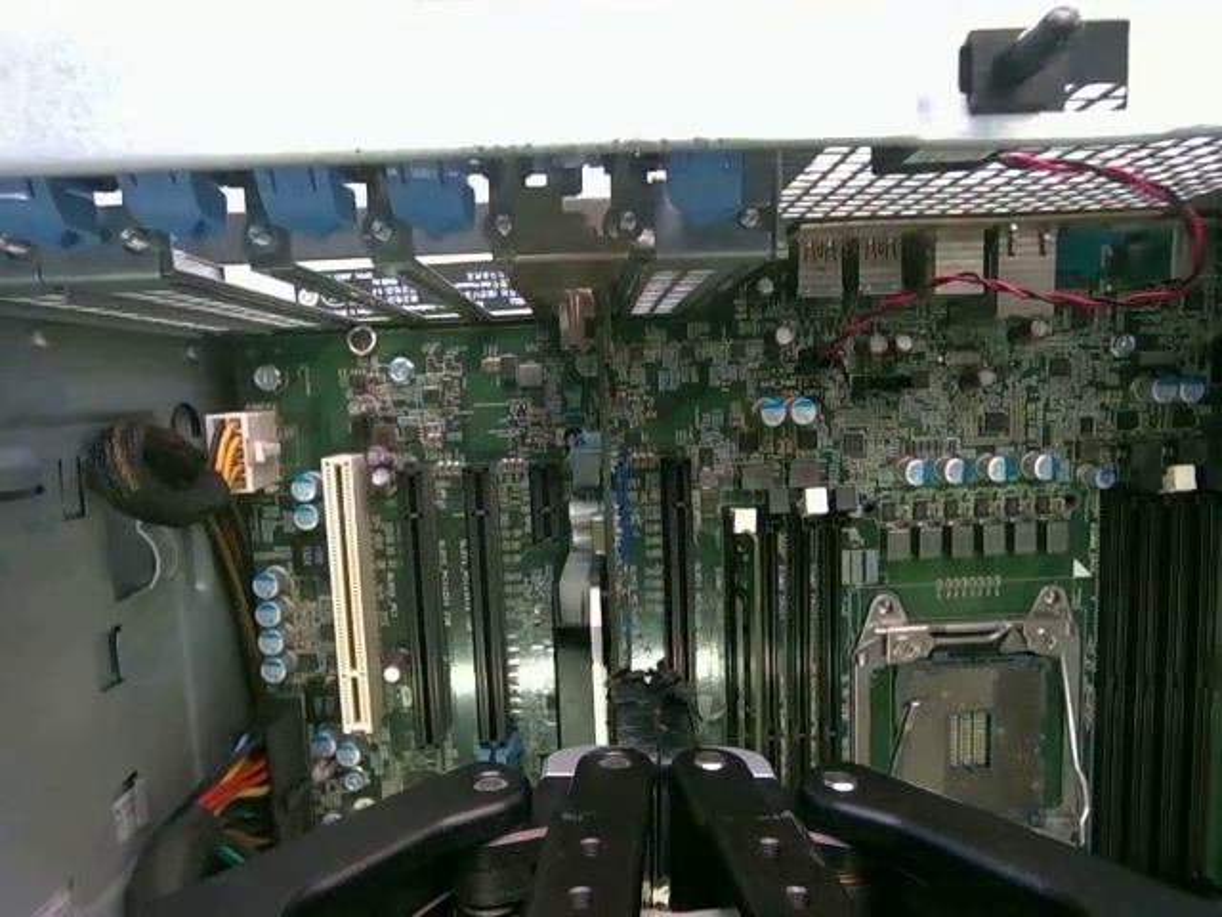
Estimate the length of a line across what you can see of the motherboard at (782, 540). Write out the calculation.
Real size: about 29.4 cm
Endpoints: (251, 523), (1157, 552)
Apparent size = sqrt((1157 - 251)^2 + (552 - 523)^2) = 906 px
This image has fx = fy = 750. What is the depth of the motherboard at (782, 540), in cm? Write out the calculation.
Depth = focal length * real size / apparent size = 750 * 29.4 / 906 = 24.3 cm
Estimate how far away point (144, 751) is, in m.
0.192
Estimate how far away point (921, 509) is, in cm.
24.2
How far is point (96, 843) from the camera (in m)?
0.174
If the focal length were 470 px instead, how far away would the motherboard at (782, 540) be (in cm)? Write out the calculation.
Depth = focal length * real size / apparent size = 470 * 29.4 / 906 = 15.3 cm
